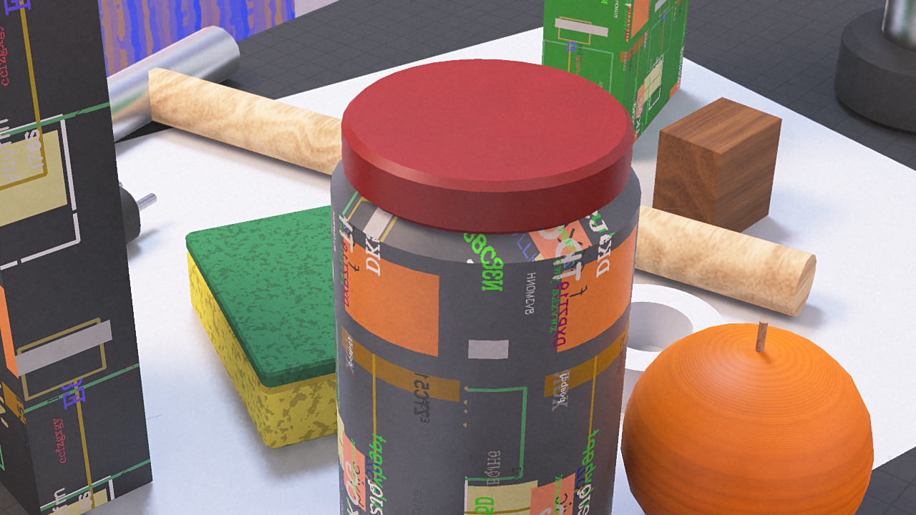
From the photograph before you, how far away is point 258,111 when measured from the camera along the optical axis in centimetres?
66.1

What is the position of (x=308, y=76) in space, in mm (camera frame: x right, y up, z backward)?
(-75, 91, -750)

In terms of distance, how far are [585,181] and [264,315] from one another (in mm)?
178

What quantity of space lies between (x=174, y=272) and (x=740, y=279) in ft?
0.722

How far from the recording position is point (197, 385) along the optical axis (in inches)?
20.66

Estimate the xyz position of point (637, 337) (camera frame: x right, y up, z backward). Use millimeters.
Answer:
(66, -30, -550)

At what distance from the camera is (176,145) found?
2.239ft

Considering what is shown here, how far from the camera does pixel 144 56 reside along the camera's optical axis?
1.880 meters

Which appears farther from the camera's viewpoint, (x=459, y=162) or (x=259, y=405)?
(x=259, y=405)

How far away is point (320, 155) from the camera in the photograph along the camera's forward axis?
645 millimetres

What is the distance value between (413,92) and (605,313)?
0.255ft

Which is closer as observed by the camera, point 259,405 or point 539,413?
point 539,413

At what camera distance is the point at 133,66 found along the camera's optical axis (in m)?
0.692

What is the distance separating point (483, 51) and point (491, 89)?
0.386 metres

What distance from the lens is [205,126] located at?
2.210 feet

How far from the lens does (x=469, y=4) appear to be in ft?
2.747

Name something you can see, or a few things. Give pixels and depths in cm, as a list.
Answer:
- jar (481,290): 36.6 cm

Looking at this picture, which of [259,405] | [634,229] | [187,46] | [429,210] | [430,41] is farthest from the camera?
[430,41]
